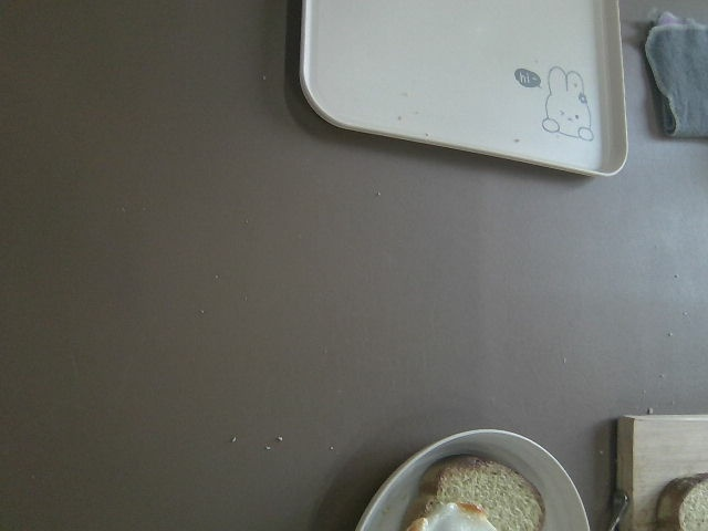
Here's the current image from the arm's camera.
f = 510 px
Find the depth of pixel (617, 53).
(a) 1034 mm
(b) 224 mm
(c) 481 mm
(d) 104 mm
c
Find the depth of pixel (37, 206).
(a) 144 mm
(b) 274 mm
b
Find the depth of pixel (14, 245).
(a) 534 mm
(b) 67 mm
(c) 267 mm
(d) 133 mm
c
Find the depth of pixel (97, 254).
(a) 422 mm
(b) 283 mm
b
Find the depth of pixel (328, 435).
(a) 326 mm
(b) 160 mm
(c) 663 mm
a
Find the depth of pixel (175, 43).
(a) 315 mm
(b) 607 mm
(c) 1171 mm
a
